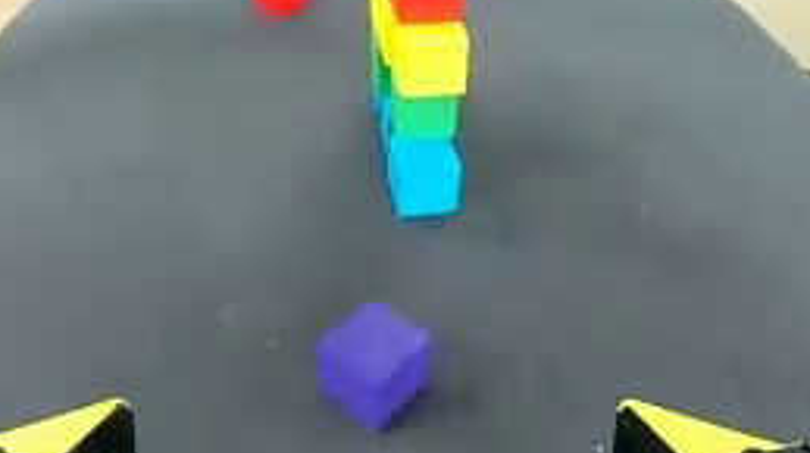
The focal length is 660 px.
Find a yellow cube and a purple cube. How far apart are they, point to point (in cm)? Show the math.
Yellow cube: pixel (430, 54), depth ≈ 29.0 cm
Purple cube: pixel (373, 360), depth ≈ 22.6 cm
Gap in the image plane ≈ 12.1 cm
Depth gap = 29.0 − 22.6 = 6.4 cm
Straight-line distance = √(gap in the image plane² + depth gap²) = √(12.1² + 6.4²) = 13.7 cm
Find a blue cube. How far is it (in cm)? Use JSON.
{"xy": [423, 170], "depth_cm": 31.5}
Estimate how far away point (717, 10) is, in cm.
54.2
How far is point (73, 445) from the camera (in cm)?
8.4
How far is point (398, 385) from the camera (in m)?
0.231
